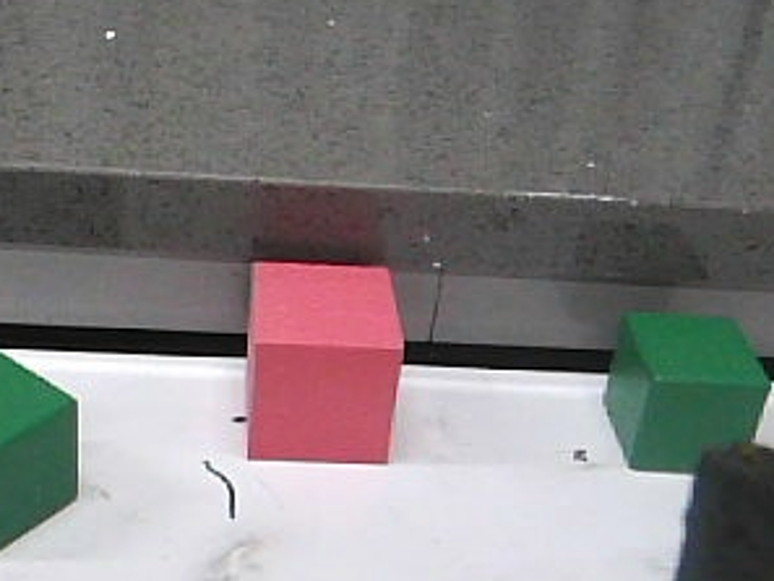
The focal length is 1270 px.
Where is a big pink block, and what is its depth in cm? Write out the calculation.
Location: (324, 342)
Endpoints: (320, 461), (329, 265)
Apparent size = √((329 − 320)² + (461 − 265)²) = 196 px
Real size ≈ 8.2 cm
Depth = focal length × real size / apparent size = 1270 × 8.2 / 196 = 53.1 cm
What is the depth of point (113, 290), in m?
0.577
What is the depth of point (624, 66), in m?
0.679
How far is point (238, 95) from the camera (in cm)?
61.1
